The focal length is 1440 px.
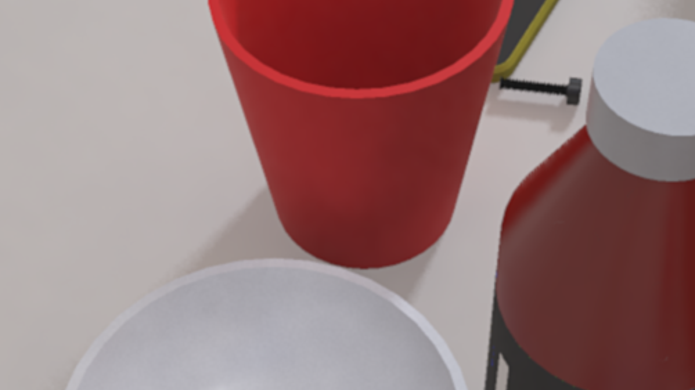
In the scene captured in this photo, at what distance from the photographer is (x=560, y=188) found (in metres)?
0.292

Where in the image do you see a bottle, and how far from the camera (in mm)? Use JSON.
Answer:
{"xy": [622, 311], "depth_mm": 289}

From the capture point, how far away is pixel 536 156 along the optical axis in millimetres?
482

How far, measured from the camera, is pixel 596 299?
0.290 metres

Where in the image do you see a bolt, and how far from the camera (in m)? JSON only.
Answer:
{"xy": [547, 87], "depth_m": 0.493}

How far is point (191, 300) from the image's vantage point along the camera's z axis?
0.418 metres

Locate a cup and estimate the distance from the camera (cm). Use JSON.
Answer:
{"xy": [362, 31], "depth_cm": 45.9}

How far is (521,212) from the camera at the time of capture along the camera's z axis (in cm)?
30.6

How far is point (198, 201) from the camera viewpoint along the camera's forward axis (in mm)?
474

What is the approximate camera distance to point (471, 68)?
38.2 cm
